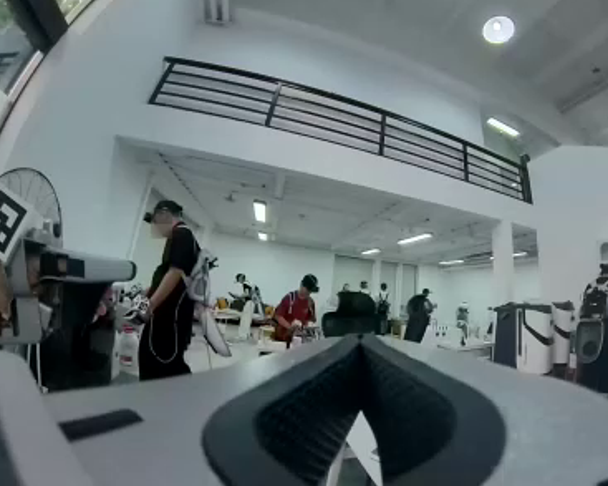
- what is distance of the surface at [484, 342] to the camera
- 2.89 m.
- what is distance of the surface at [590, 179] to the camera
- 2.07 m.
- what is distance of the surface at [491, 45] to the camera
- 3.10 m.
